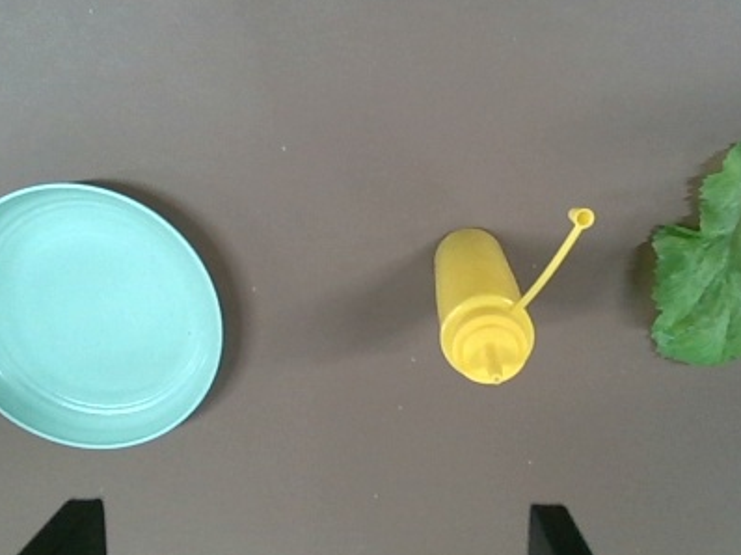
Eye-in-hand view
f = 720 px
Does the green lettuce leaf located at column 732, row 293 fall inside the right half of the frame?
Yes

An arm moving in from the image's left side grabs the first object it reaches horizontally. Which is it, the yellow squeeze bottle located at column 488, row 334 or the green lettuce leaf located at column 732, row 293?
The yellow squeeze bottle

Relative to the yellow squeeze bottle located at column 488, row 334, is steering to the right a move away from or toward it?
Toward

